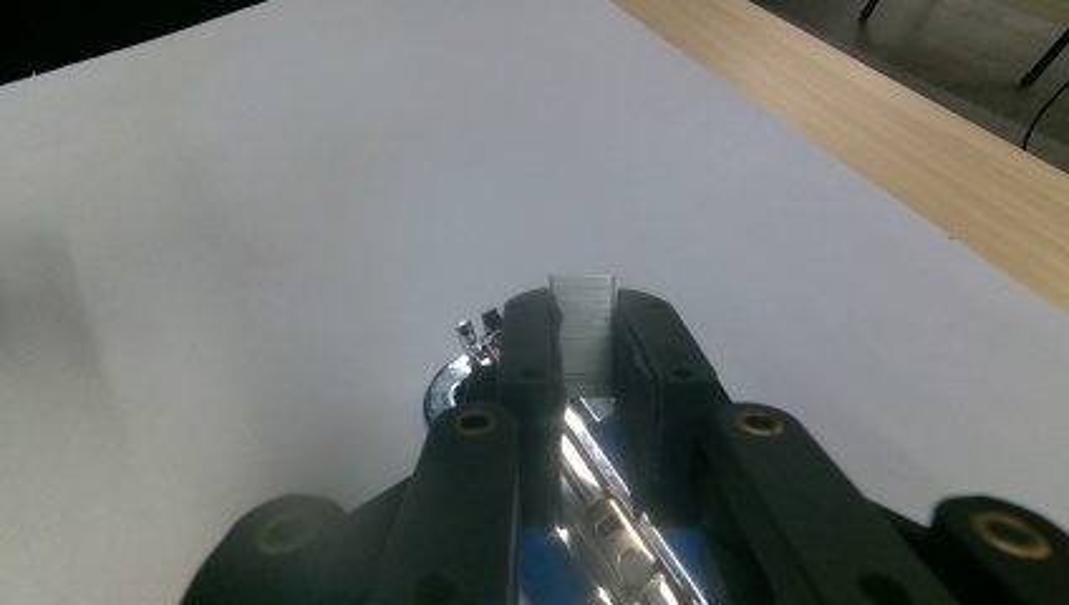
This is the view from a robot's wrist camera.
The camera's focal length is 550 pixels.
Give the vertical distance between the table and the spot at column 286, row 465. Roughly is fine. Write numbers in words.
zero centimetres
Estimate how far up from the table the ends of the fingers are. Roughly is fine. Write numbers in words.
nine centimetres
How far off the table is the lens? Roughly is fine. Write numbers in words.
eighteen centimetres
